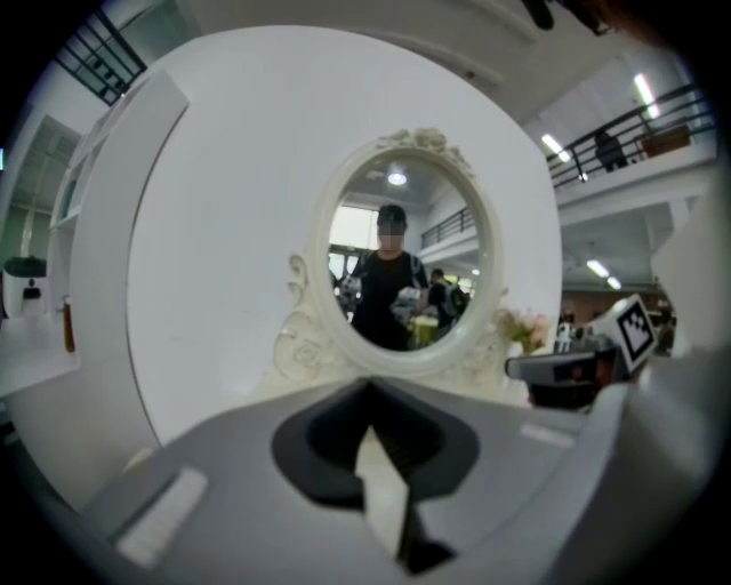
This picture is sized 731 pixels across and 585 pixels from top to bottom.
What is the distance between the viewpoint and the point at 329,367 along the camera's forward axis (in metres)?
0.394

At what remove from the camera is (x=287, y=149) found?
0.386 meters

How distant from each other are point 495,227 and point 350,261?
440 millimetres

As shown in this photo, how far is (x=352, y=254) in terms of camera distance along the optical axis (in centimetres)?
42.1

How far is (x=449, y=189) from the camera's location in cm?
45.6

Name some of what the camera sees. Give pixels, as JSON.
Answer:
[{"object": "mirror", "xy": [402, 269]}]

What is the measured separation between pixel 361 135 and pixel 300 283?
1.507 ft

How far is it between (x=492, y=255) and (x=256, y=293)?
663 millimetres

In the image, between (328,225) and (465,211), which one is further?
(465,211)

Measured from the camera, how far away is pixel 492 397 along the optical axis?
0.455 metres

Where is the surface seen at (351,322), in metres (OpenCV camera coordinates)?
(-0.037, 0.074, 0.417)

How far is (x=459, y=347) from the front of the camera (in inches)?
17.10

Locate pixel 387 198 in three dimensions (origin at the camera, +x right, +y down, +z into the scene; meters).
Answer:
(0.059, -0.259, 0.436)

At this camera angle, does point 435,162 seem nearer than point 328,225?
No

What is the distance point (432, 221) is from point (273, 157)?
496 millimetres

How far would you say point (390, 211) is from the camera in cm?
43.9

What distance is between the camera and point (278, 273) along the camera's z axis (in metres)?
0.403
